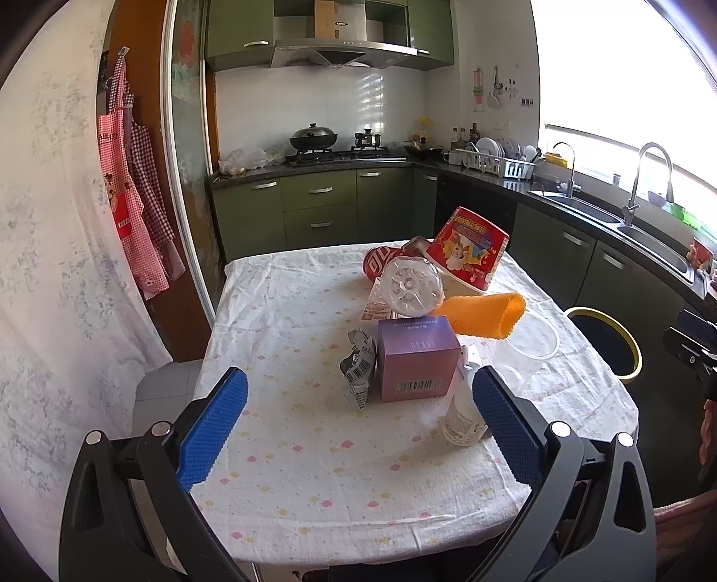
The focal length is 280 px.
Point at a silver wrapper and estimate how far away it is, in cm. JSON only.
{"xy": [359, 372], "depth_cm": 26.6}
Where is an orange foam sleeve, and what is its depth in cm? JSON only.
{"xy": [489, 314], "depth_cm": 25.0}
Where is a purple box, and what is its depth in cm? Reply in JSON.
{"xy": [417, 358], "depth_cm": 25.3}
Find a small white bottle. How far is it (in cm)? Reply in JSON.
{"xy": [462, 417], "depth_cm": 21.4}
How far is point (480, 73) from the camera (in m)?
1.332
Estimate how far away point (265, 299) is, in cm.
45.8
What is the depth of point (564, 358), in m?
0.315
